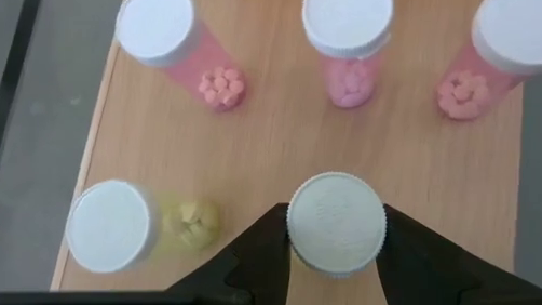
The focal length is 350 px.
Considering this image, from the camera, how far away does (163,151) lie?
0.174 metres

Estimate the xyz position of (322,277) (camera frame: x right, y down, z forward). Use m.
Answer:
(0.022, 0.053, 0.146)

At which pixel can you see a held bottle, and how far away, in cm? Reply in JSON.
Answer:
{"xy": [337, 223], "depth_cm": 8.8}

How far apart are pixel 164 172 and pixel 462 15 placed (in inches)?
6.11

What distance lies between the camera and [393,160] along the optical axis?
5.76 inches

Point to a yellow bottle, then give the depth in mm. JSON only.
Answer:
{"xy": [111, 225], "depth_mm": 105}

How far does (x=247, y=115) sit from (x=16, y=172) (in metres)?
1.036

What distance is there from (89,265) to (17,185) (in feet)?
3.443

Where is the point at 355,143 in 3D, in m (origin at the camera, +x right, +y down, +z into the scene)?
(0.038, -0.004, 0.152)

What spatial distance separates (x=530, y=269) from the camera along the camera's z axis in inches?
6.36

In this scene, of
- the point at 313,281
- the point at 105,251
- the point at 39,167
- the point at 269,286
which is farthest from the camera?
the point at 39,167

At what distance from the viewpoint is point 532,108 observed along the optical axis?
17.6 cm

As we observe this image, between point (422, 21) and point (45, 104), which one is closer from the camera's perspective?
point (422, 21)

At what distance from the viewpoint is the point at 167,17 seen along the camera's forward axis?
112mm

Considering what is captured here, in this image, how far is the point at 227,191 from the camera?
163mm

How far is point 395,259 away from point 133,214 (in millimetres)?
74

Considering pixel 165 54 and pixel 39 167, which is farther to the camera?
pixel 39 167

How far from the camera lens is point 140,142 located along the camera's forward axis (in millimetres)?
179

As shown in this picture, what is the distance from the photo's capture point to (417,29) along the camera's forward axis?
0.154 meters
